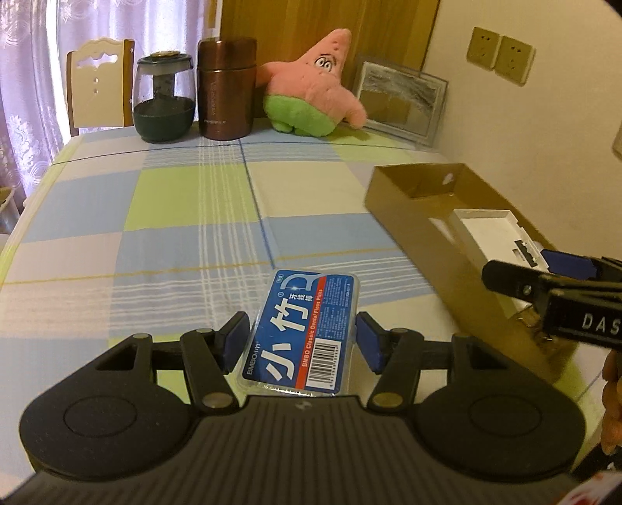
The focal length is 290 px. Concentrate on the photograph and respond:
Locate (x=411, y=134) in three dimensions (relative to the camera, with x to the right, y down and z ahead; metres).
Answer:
(0.248, -0.256, 0.593)

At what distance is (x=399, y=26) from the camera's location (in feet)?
1.652

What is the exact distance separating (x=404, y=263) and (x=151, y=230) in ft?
1.002

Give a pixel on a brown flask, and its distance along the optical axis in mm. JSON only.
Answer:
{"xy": [226, 89], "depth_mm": 440}

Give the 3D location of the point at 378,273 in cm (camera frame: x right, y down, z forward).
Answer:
(8.5, 3.0, 31.6)

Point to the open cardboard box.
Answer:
[404,186]

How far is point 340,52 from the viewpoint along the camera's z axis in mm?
478

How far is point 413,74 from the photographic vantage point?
53.5cm

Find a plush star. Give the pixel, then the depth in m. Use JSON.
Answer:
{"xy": [311, 85], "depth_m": 0.460}

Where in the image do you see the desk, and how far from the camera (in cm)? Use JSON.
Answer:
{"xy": [186, 202], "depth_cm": 35.9}

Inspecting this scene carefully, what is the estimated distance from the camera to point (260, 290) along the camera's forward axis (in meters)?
0.281

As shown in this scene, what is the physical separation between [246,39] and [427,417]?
54.0 centimetres

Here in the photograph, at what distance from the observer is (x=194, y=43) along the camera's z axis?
102.4 centimetres

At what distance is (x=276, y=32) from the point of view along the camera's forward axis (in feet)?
1.519

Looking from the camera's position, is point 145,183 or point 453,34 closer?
point 145,183

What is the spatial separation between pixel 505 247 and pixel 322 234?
21.3 centimetres

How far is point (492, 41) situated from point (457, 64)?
120 mm

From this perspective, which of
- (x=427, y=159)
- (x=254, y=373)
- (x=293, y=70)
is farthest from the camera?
(x=427, y=159)

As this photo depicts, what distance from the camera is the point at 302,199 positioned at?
0.395 meters

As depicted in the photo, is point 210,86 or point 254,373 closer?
point 254,373

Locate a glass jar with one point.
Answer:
(163, 99)

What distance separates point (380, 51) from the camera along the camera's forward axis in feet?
1.793
